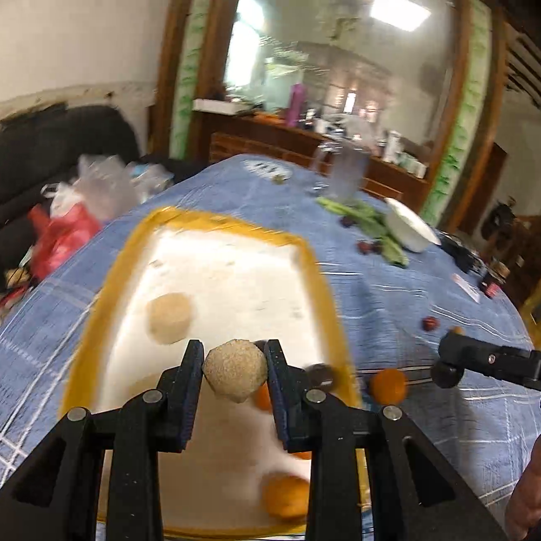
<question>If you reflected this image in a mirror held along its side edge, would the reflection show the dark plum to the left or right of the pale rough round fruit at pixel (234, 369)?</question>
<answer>left</answer>
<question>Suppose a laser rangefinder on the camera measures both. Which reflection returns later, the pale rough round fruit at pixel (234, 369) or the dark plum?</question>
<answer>the dark plum</answer>
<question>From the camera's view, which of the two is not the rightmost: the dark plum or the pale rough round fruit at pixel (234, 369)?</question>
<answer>the pale rough round fruit</answer>
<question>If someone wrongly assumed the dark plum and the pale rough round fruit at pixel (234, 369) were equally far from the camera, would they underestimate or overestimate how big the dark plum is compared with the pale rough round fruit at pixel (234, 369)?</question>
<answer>underestimate</answer>
